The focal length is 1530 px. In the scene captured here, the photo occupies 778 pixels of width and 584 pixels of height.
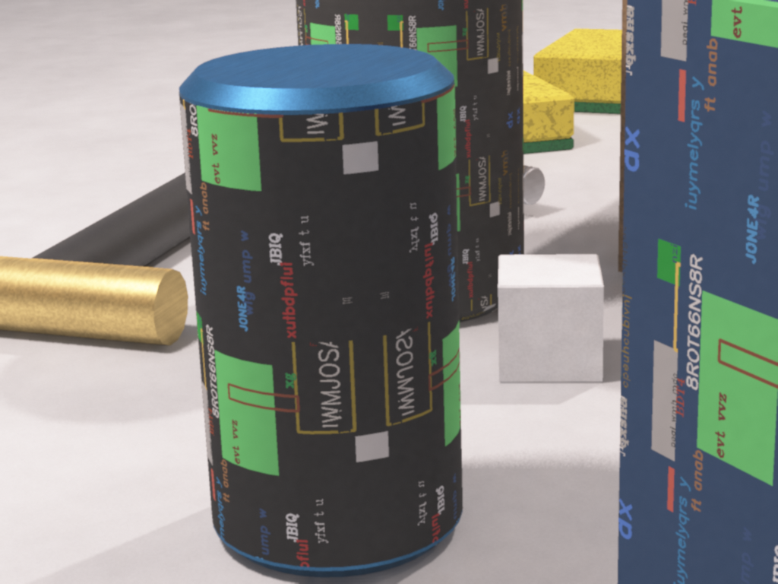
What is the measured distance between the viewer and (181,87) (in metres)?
0.36

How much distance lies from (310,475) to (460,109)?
0.629ft

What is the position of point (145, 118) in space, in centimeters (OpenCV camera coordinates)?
(-14.3, -10.2, 90.1)

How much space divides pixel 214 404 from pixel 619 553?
0.541 feet

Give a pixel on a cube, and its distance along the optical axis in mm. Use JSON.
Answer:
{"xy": [550, 318], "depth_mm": 486}

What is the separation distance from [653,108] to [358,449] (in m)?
0.18

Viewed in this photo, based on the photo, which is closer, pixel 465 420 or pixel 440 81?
pixel 440 81

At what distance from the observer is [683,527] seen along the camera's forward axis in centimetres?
21.6

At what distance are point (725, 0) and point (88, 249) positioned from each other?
41.4 cm

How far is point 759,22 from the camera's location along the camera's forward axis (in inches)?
7.26

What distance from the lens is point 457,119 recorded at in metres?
0.52

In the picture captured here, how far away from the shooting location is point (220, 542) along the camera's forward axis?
39.8cm

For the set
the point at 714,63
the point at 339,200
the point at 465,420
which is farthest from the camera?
the point at 465,420

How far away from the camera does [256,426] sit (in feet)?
1.20

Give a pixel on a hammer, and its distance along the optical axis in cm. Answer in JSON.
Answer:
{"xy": [105, 291], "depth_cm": 53.0}

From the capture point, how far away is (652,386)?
21.6 centimetres

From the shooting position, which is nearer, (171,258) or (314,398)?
(314,398)

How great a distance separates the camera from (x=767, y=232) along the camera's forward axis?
190 millimetres

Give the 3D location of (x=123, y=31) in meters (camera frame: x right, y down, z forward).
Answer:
(-0.210, -0.206, 1.216)
